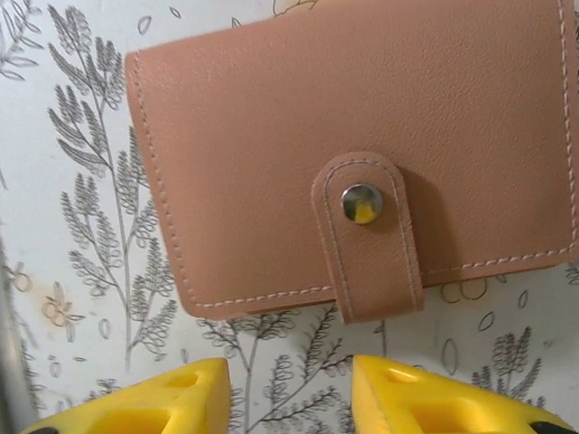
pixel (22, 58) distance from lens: 0.129 metres.
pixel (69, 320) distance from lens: 0.140 metres.
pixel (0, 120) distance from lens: 0.132 metres.
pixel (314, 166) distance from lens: 0.105 metres.
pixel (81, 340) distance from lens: 0.141 metres.
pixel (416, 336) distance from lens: 0.131 metres.
